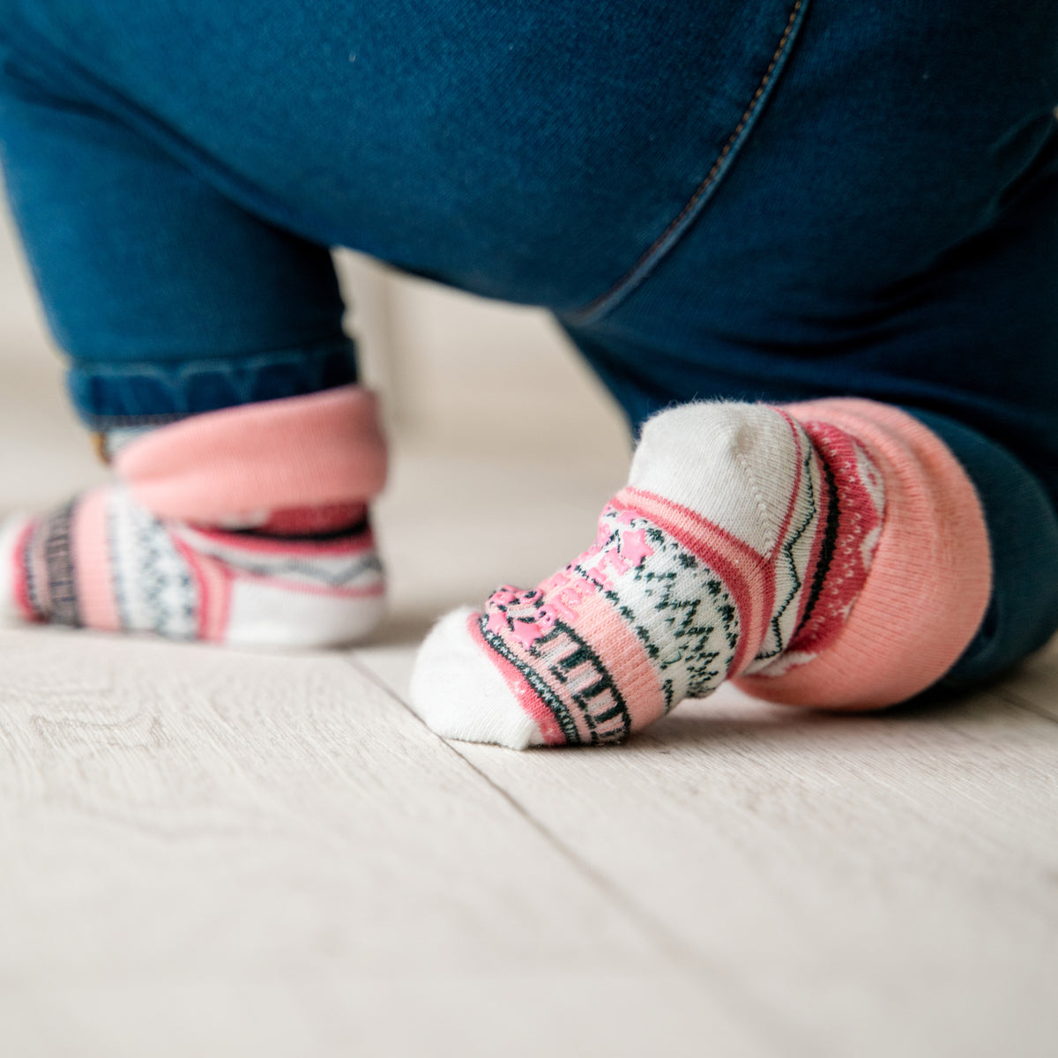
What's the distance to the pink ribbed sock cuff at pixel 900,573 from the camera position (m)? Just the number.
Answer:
0.435
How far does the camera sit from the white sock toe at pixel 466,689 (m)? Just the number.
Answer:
0.425
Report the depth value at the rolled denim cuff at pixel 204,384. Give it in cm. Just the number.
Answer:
51.9
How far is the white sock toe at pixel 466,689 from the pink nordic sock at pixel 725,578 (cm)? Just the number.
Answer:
6.7
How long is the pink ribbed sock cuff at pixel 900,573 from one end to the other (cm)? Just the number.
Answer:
7.1
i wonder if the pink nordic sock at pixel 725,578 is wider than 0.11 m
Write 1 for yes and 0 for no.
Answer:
0
